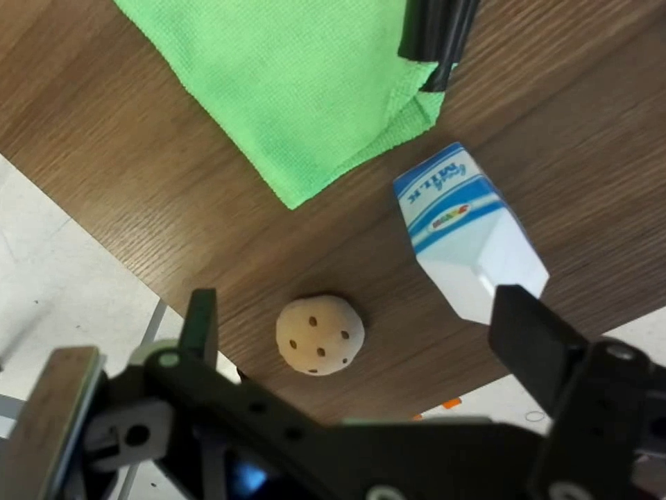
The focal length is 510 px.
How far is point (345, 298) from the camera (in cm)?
31.6
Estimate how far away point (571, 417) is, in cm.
8.8
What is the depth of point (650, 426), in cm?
11.4
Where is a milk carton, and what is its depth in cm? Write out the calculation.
Position in the image: (470, 233)
Edge pixels: (421, 267), (511, 210)
Size in the image = √((511 - 421)² + (267 - 210)²) = 107 px
True size ≈ 3.9 cm
Distance from the camera = focal length · true size / size in the image = 510 · 3.9 / 107 = 18.6 cm
